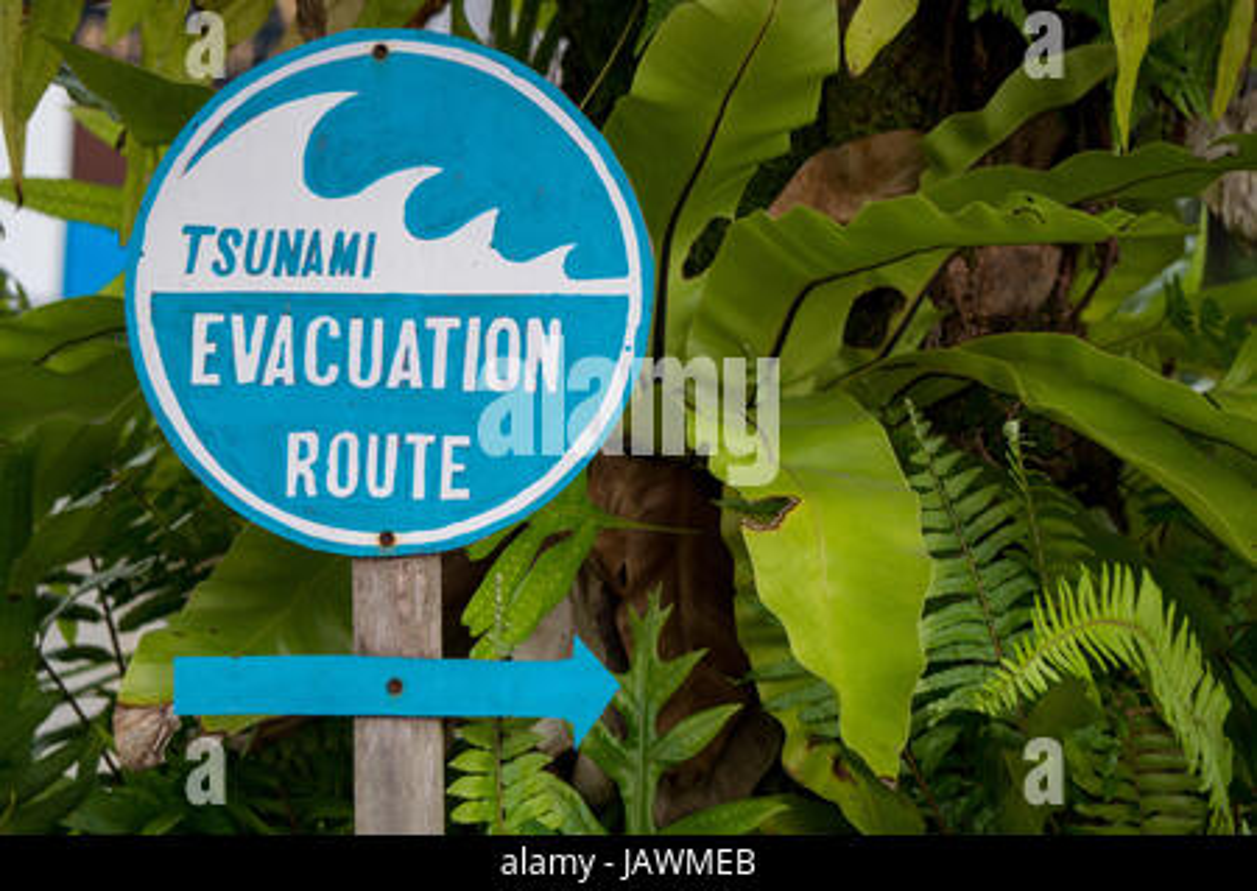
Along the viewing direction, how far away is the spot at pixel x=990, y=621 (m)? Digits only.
1.721
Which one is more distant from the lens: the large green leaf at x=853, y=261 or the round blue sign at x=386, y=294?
large green leaf
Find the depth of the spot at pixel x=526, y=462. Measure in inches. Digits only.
58.2
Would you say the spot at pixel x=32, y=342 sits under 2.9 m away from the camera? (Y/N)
Y
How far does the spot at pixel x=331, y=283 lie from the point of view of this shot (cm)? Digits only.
147.4
